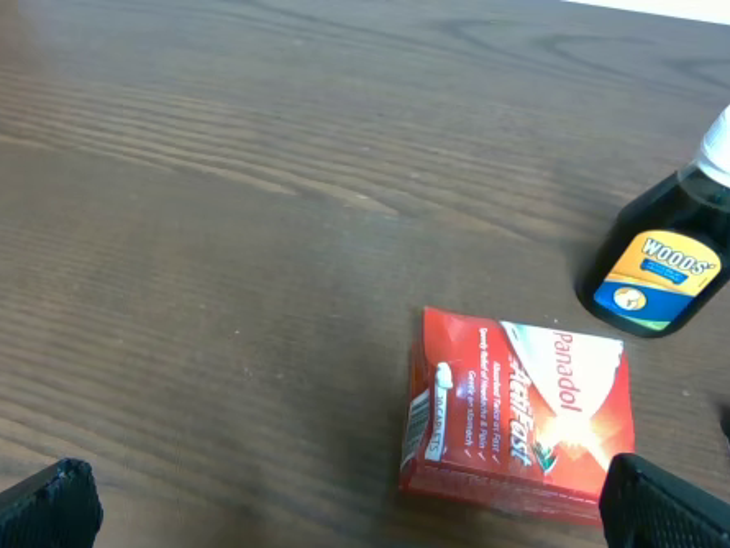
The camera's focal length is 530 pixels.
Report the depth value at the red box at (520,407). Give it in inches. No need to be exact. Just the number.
8
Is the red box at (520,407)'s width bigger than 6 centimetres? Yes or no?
Yes.
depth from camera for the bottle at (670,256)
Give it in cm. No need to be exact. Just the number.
22
